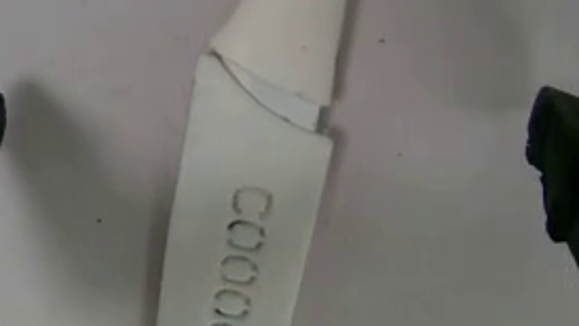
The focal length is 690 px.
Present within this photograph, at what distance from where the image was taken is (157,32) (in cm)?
12.2

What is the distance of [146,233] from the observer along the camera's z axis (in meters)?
0.134

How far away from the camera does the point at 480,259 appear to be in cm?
13.9

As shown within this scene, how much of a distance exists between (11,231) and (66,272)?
0.013 m

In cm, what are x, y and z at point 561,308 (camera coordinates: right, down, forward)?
(5.3, 2.8, 14.3)

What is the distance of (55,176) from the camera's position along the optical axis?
12.9 centimetres

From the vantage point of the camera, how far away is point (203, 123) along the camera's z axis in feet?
0.407

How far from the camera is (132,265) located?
0.444 ft

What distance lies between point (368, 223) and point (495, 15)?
0.044 m

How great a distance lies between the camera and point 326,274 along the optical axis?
0.138 m

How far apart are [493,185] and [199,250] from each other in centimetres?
5.7

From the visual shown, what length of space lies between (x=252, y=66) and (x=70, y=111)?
0.115 ft

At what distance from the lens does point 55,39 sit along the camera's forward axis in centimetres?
12.1

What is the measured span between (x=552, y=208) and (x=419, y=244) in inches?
1.11

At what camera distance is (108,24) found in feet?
0.396

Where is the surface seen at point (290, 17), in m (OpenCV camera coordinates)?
(0.000, -0.025, 0.119)

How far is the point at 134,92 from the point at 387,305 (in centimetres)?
6.5

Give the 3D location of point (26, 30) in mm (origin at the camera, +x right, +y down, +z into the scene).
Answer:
(-48, -24, 120)
